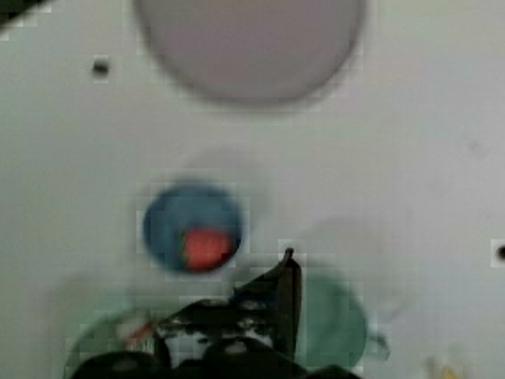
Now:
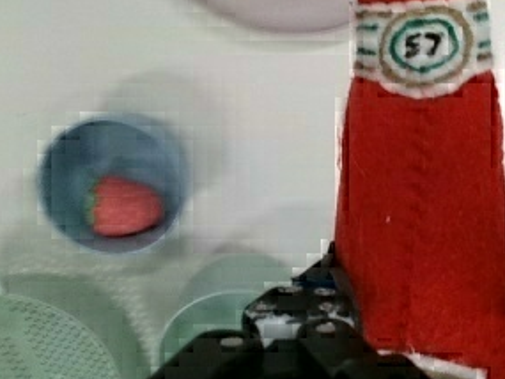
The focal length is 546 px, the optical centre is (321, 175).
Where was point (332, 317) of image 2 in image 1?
on the gripper
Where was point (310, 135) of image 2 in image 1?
[308, 148]
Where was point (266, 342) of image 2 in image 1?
on the gripper
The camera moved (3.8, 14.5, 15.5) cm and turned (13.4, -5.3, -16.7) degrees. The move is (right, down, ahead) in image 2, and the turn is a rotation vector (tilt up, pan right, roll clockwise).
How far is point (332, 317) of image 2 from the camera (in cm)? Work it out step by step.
In image 1: it moves with the camera, so can't triangulate
Depth by eye ~ 11.3 cm
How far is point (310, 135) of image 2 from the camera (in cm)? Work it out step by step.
In image 1: (308, 148)
Lens distortion: small
Corrected for the turn = (308, 148) rotated by (-13.4, 5.3, 16.7) degrees = (348, 280)
Disparity in y = 280 - 135 = 145 px
Pixels from centre = 280 - 175 = 105 px
Depth = (focal length * move down - pixels from centre * move ahead) / disparity = (546 * 14.5 - 105 * 15.5) / 145 = (7917 - 1627.5) / 145 = 6289.5 / 145 = 43.4 cm
